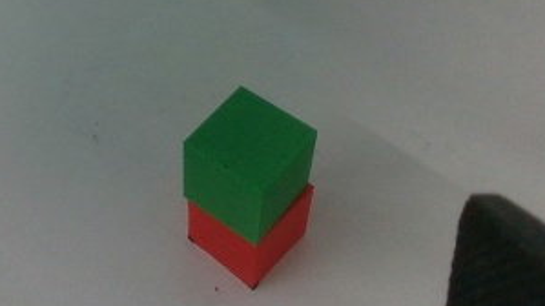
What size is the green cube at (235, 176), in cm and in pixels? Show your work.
Real size ≈ 6.8 cm
Edges: (210, 214), (281, 111)
Apparent size = sqrt((281 - 210)^2 + (214 - 111)^2) = 125 px
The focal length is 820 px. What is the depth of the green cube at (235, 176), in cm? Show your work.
Depth = focal length * real size / apparent size = 820 * 6.8 / 125 = 44.6 cm
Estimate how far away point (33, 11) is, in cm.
62.4
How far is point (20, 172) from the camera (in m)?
0.529
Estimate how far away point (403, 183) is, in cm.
51.8
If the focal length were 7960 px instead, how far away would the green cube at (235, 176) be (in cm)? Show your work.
Depth = focal length * real size / apparent size = 7960 * 6.8 / 125 = 433.0 cm
